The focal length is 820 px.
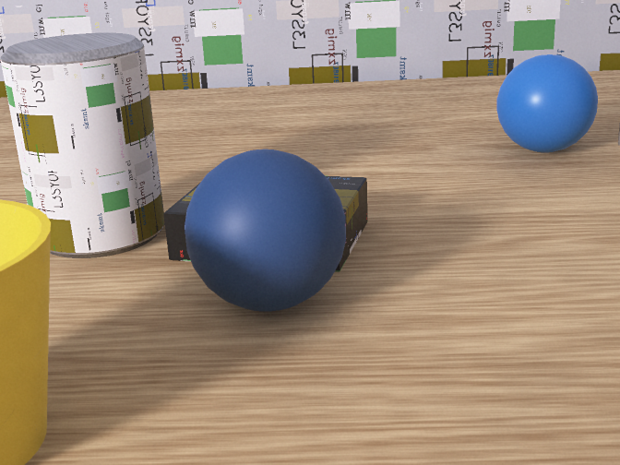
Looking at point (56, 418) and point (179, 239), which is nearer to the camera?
point (56, 418)

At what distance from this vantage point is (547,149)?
56.4cm

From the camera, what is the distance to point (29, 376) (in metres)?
0.266

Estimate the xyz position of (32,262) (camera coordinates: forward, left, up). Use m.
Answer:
(0.252, 0.086, -0.009)

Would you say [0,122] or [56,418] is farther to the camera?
[0,122]

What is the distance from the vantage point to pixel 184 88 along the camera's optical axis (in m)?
0.852

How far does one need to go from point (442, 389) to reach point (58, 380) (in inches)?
5.95

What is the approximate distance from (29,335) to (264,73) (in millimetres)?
618

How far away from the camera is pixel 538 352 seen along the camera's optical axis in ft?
1.081

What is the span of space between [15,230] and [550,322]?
0.220m

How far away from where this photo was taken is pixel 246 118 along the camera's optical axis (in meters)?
0.713

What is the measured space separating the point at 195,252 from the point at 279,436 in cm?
9.8

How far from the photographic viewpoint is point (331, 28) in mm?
825

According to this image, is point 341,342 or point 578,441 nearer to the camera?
point 578,441

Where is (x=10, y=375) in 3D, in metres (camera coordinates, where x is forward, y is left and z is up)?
(0.255, 0.094, -0.045)

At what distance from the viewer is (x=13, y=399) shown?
26.0 centimetres

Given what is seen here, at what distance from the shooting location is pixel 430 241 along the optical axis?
0.440 metres
